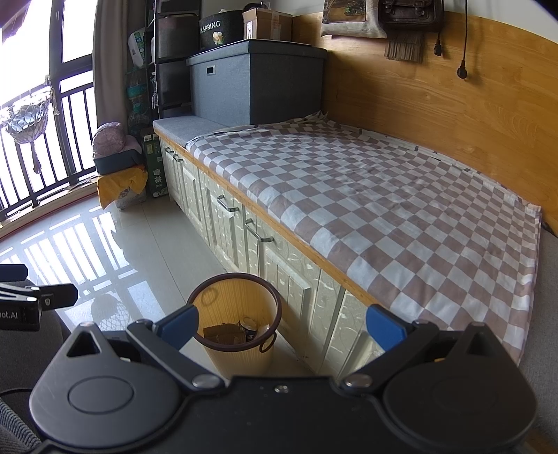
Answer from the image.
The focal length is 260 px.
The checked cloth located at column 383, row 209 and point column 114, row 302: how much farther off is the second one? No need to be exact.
45cm
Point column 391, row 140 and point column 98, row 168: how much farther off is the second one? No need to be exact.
45cm
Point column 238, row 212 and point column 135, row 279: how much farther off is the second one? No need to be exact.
32cm
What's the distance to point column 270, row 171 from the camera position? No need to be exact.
58cm
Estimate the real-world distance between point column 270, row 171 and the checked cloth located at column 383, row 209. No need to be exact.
27cm
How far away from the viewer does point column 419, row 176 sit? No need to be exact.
62cm
